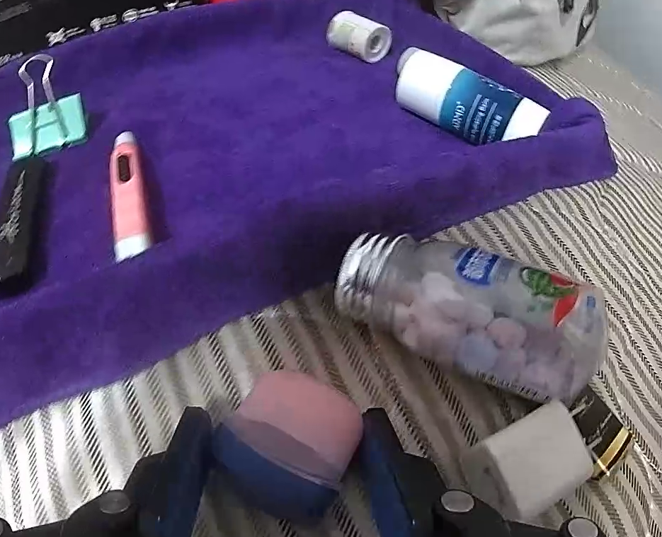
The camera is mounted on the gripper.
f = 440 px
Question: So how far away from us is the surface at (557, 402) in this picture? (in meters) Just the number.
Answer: 0.109

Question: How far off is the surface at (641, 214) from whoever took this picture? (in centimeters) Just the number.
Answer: 21.4

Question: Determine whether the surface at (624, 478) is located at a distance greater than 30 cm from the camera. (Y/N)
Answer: N

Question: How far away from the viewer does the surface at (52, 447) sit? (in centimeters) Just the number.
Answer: 10.7

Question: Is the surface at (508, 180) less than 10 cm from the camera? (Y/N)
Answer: N

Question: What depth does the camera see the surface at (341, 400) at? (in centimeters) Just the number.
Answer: 11.0

